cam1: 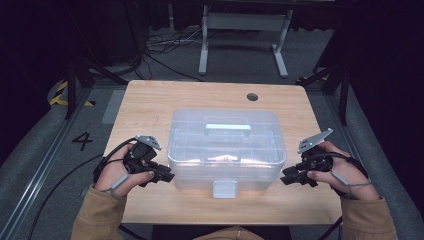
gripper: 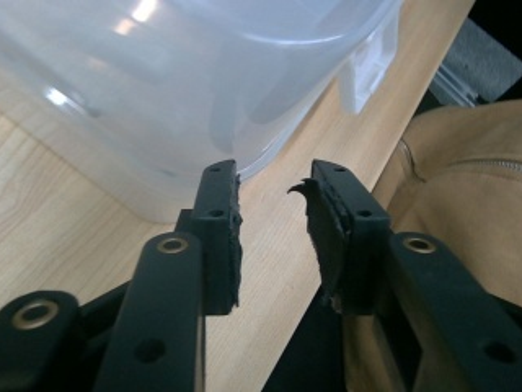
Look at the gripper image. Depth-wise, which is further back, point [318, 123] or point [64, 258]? That's point [318, 123].
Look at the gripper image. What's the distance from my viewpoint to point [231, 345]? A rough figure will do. About 220 mm.
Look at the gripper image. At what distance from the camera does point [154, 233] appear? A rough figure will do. About 220 mm.
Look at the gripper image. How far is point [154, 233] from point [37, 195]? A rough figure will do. 70 mm
